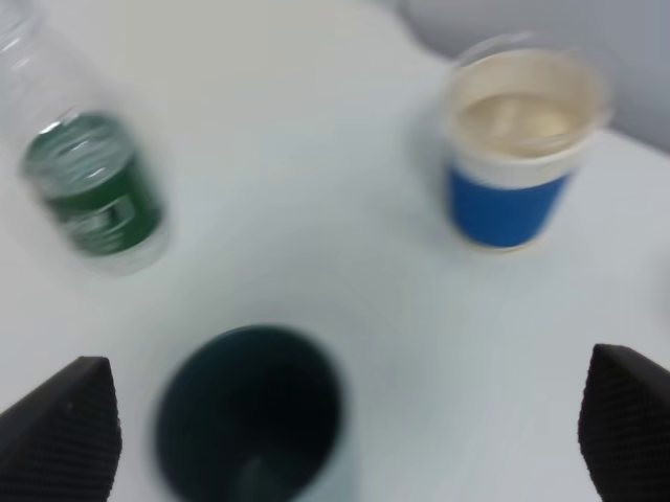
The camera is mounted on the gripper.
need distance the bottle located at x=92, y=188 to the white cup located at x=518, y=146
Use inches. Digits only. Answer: 8.6
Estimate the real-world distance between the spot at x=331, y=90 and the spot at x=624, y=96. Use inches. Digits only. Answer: 8.0
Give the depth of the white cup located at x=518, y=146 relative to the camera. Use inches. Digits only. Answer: 12.3
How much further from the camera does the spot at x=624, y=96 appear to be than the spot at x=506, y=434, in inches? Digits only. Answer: 5.0
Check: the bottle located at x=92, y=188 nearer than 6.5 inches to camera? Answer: Nope
